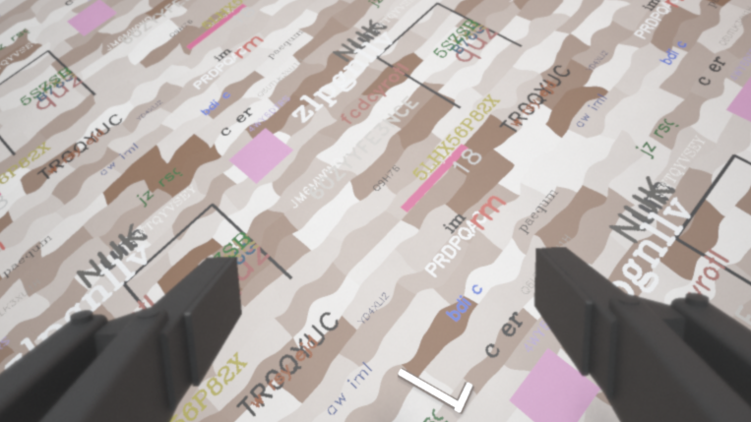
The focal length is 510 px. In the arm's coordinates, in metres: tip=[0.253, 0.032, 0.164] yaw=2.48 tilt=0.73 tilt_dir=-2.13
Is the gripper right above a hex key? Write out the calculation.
Hex key: pixel (437, 392)
Spot straight below the gripper: (415, 375)
Gap right in the picture ≈ 0.013 m
Gap up in the picture ≈ -0.010 m
Picture right, in the arm's axes = (cos(yaw), sin(yaw)) = (cos(2.48), sin(2.48)) = (-0.789, 0.614)
Picture up, in the arm's axes = (-sin(yaw), cos(yaw)) = (-0.614, -0.789)
Move = gap right * picture right + gap up * picture up = 0.013 * (-0.789, 0.614) + (-0.010) * (-0.614, -0.789) = (-0.004, 0.016) m
Target = tip + move = (0.253, 0.032) + (-0.004, 0.016) = (0.249, 0.048) m
Length of the move = sqrt((-0.004)^2 + 0.016^2) = 0.016 m
Lined up (within 0.02 m)? 0.016 < 0.02, so yes
